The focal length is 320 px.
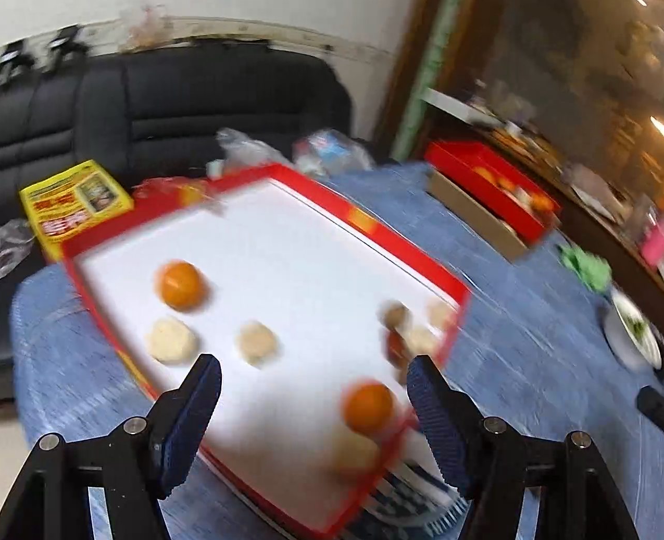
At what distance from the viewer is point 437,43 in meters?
1.119

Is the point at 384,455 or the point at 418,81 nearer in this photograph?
the point at 384,455

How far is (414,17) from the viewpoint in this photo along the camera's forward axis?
41.70 inches

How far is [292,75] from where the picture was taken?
104.4cm

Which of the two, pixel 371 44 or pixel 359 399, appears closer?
pixel 359 399

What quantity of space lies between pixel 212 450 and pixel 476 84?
58.10 inches

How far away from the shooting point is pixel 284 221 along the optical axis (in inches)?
12.81

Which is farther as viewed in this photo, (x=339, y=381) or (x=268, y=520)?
(x=339, y=381)

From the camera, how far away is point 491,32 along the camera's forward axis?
0.953 m

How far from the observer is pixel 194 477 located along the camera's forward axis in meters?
0.136

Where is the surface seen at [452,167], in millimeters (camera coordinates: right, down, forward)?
(205, -172, 495)

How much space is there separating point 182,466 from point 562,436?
324 millimetres

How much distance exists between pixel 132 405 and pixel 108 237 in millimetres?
142

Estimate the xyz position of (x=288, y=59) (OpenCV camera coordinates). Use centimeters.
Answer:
(-15.2, -80.5, 102.6)

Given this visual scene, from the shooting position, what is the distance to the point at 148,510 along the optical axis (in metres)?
0.042

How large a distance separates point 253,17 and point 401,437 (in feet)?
4.608

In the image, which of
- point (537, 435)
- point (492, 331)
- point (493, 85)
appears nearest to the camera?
point (537, 435)

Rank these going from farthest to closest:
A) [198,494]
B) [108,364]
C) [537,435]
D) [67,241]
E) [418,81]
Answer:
[418,81], [537,435], [67,241], [108,364], [198,494]

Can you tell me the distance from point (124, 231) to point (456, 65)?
4.241 ft

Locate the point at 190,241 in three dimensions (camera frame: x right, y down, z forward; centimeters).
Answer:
(-12.3, -2.6, 26.1)

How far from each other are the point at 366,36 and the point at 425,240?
1.410 m

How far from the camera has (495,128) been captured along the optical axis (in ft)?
3.076

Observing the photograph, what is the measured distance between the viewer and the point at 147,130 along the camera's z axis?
0.818 meters
